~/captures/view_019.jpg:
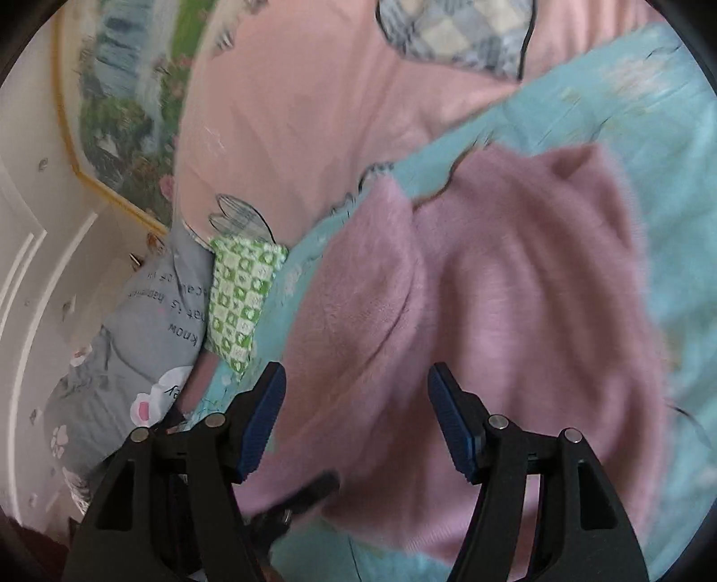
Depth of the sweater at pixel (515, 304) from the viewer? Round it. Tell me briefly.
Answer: Approximately 14 cm.
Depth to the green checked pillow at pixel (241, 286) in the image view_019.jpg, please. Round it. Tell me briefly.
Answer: Roughly 64 cm from the viewpoint.
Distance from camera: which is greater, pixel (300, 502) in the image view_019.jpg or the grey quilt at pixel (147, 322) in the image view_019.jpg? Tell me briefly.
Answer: The grey quilt at pixel (147, 322) in the image view_019.jpg.
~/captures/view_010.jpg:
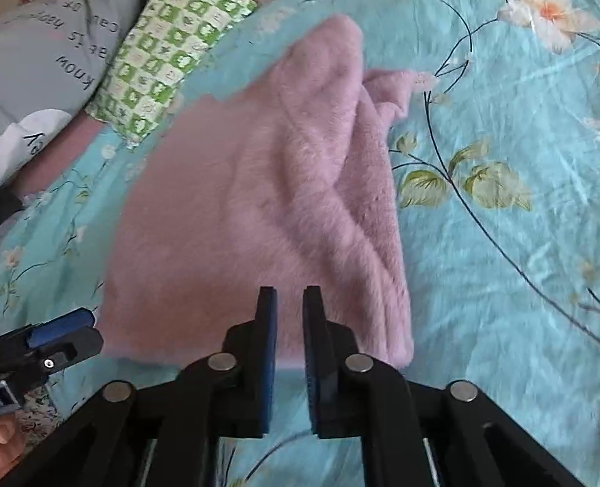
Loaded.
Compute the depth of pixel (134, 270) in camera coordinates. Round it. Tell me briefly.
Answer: Roughly 22 cm from the viewpoint.
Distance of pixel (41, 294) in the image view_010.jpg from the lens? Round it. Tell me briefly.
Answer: Maybe 38 cm.
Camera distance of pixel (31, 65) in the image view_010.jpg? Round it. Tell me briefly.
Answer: Somewhere near 42 cm.
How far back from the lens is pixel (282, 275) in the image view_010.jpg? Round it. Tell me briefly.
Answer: 16 cm or so.
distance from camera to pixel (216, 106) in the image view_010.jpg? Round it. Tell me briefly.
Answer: Depth: 34 cm.
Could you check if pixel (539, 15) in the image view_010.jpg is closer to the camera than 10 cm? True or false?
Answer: false
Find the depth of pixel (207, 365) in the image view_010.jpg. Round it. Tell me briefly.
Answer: Approximately 8 cm.
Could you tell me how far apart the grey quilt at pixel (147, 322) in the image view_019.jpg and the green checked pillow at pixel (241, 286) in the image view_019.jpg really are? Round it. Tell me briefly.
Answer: Roughly 32 cm in a straight line.
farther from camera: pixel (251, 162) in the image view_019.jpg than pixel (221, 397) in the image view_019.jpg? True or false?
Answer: false
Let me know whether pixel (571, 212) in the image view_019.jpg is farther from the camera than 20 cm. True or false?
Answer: false
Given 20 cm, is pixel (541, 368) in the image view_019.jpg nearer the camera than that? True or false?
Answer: true
